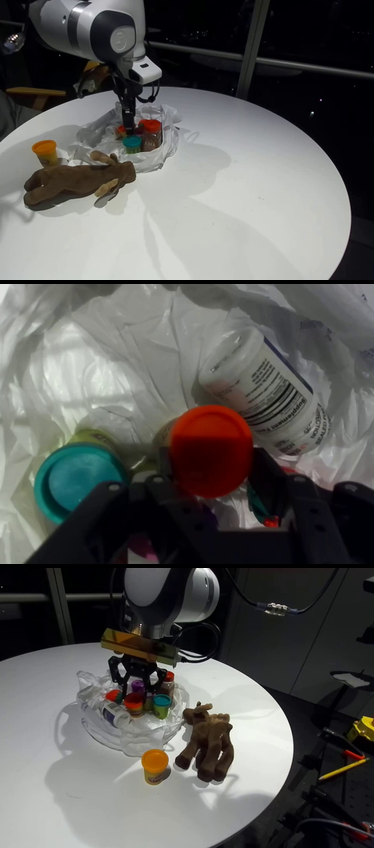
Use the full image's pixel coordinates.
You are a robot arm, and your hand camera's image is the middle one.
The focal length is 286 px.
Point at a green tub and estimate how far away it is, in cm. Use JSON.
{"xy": [76, 478], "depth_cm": 15.5}
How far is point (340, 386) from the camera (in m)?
0.196
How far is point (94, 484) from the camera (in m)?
0.156
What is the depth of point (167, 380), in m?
0.194
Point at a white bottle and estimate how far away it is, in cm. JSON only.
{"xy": [264, 393], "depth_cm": 16.2}
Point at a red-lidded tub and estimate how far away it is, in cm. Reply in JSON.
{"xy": [211, 439], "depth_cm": 15.7}
